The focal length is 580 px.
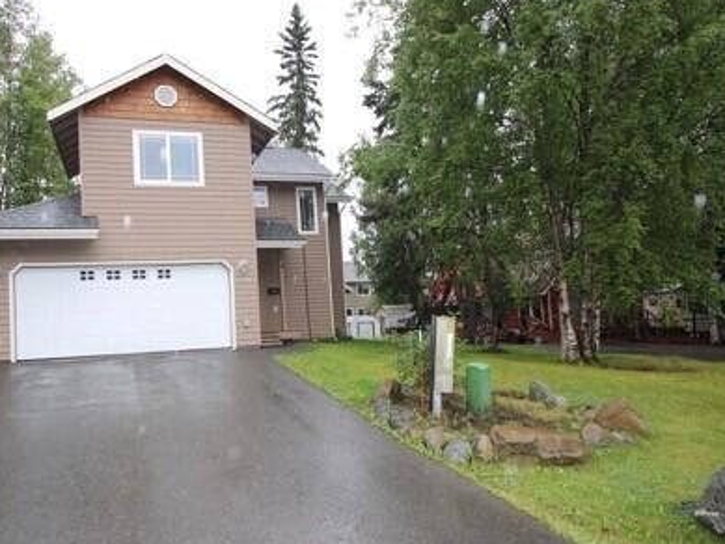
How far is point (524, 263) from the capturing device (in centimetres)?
1616

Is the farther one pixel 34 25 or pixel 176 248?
pixel 34 25

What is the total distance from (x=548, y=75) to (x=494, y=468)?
8.69 metres

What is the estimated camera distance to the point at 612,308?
45.1 ft

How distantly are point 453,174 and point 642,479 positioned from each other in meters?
9.03

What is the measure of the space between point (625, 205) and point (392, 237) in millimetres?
14996

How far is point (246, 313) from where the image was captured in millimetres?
14635

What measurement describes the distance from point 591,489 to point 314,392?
4489 millimetres

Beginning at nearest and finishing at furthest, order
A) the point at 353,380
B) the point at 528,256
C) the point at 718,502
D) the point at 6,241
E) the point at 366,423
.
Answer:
1. the point at 718,502
2. the point at 366,423
3. the point at 353,380
4. the point at 6,241
5. the point at 528,256

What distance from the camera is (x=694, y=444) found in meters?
6.53

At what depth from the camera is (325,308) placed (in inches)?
774

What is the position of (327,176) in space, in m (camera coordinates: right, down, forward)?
(-1.29, -3.29, 20.09)

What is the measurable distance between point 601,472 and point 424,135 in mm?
9377

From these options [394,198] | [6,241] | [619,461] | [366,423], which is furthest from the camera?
[394,198]

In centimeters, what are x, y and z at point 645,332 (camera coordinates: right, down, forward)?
(1216, 268, 2685)

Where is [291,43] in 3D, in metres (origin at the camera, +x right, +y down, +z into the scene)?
(-4.94, -15.44, 39.49)

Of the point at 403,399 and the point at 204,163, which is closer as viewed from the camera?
the point at 403,399

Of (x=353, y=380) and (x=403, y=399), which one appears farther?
(x=353, y=380)

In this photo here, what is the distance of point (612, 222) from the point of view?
1266 centimetres

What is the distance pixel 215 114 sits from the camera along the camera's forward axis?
14.8 meters

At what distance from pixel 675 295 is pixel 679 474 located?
1026 centimetres

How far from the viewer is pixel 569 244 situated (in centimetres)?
1381

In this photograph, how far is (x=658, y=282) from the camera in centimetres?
1293
